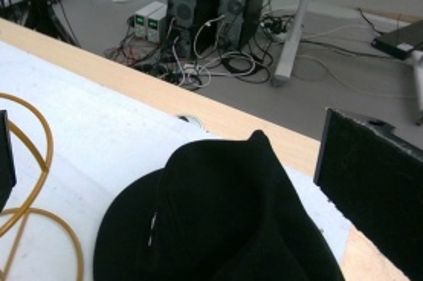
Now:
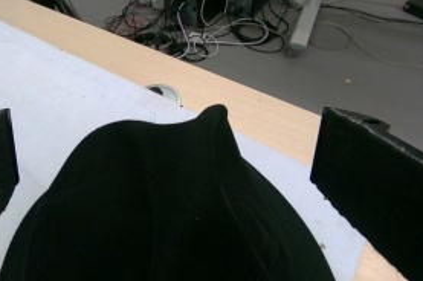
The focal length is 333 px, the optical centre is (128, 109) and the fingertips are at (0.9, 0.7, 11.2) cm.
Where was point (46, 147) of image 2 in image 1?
[106, 164]
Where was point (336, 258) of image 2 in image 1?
[332, 239]
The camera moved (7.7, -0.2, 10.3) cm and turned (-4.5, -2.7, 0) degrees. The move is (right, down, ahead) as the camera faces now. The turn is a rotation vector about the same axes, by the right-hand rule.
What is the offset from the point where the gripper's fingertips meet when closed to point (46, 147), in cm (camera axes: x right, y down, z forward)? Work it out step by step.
Same point in image 1: (106, 164)
Lens distortion: small
Without the rotation = (106, 164) rotated by (4.5, 2.7, 0) degrees = (122, 137)
Disparity in x = 122 - 46 = 76 px
Pixels from centre = 122 - 128 = -6 px
Depth = (focal length * move right - pixels from centre * move ahead) / disparity = (333 * 7.7 - (-6) * 10.3) / 76 = (2564.1 - (-61.8)) / 76 = 2625.9 / 76 = 34.6 cm
Right of the camera = (x - centre x) * depth / focal length = (46 - 128) * 34.6 / 333 = -8.5 cm
Down from the camera = (y - centre y) * depth / focal length = (147 - 109) * 34.6 / 333 = 3.9 cm
Offset = (right, down, depth) - fingertips = (-8.5, 3.9, 34.6) - (0.9, 0.7, 11.2) = (-9.4, 3.2, 23.4) cm
Between the fingers? no
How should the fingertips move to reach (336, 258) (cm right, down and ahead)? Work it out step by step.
Same point in image 1: (332, 239)
Lens distortion: small
Without the rotation = (332, 239) rotated by (4.5, 2.7, 0) degrees = (348, 213)
Disparity in y = 213 - 258 = -45 px
Pixels from centre = 213 - 109 = 104 px
Depth = (focal length * move down - pixels from centre * move ahead) / disparity = (333 * (-0.2) - 104 * 10.3) / (-45) = (-66.6 - 1071.2) / (-45) = -1137.8 / (-45) = 25.3 cm
Right of the camera ≈ 16.0 cm
Down from the camera ≈ 11.5 cm
Offset = (right, down, depth) - fingertips = (16.0, 11.5, 25.3) - (0.9, 0.7, 11.2) = (15.1, 10.8, 14.1) cm
Between the fingers? no
